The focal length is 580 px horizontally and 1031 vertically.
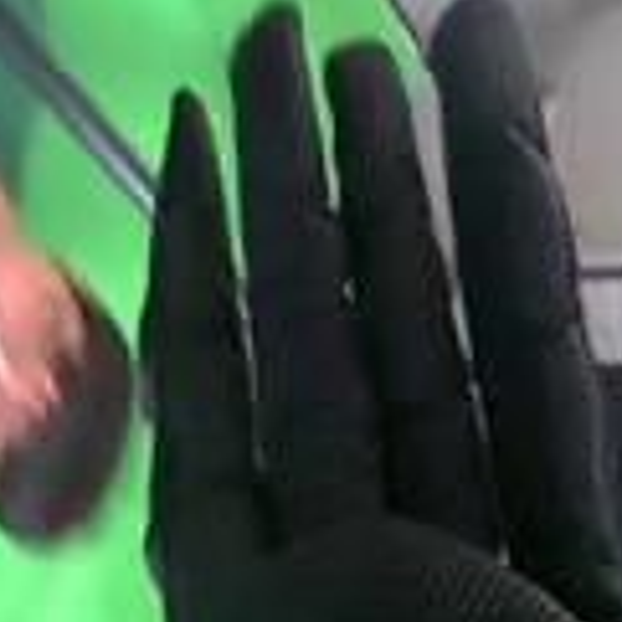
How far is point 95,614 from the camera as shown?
47.26 inches

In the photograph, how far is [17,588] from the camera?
3.691 ft

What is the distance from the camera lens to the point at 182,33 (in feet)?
3.969

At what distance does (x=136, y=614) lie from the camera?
4.081 ft

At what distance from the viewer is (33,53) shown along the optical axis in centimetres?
41.7

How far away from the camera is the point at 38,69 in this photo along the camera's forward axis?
1.374ft
